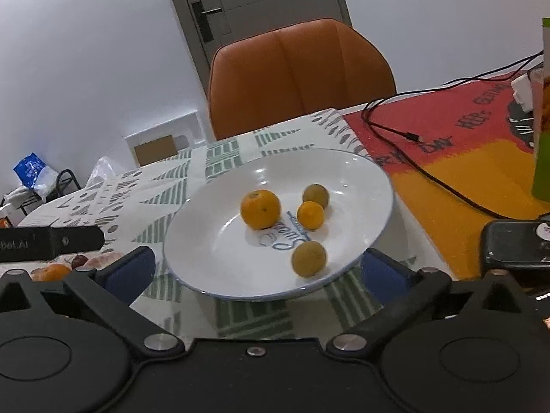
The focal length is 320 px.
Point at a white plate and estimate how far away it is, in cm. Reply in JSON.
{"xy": [212, 252], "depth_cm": 29.2}
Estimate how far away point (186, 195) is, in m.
0.425
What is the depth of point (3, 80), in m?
1.538
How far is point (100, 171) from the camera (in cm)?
165.3
